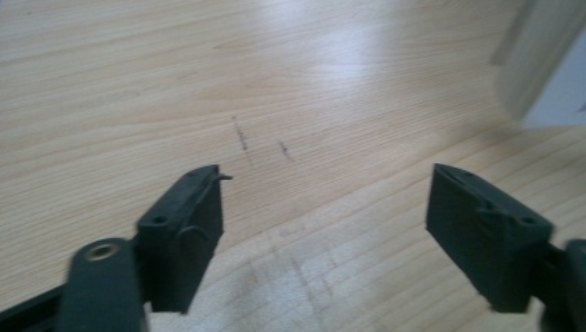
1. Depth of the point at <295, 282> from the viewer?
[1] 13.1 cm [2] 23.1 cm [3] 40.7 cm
[1]
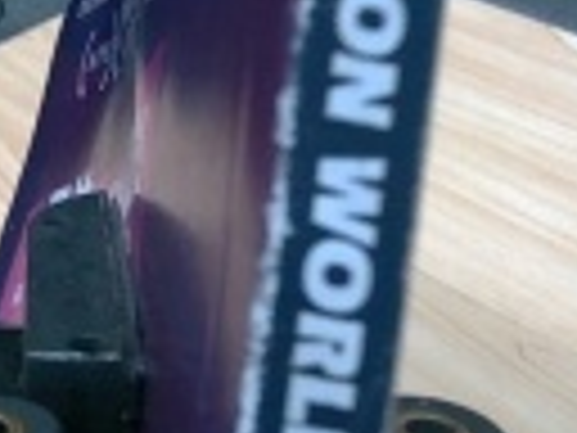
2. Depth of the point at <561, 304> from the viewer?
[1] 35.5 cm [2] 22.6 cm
[1]
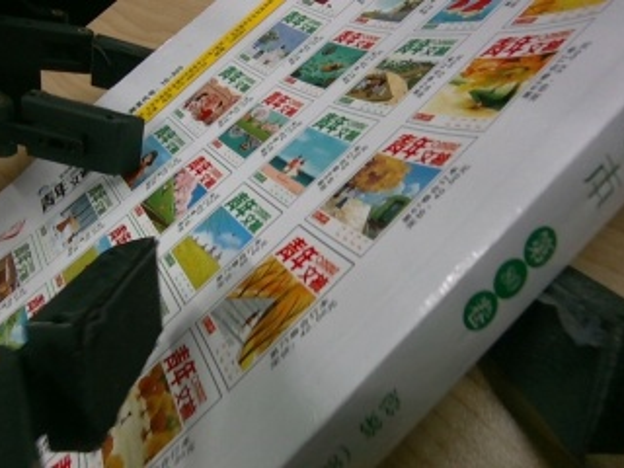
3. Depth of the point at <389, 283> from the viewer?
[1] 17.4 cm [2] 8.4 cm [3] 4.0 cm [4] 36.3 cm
[2]
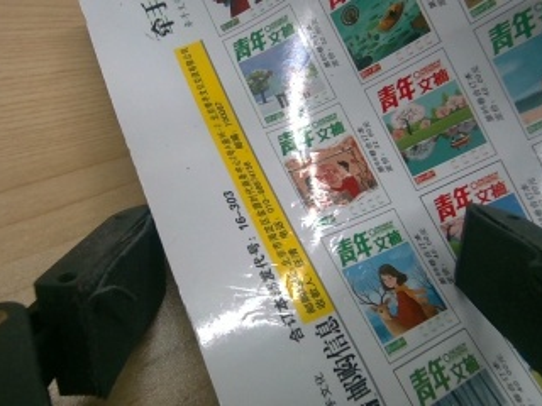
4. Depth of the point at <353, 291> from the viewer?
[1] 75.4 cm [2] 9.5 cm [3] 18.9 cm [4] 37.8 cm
[2]
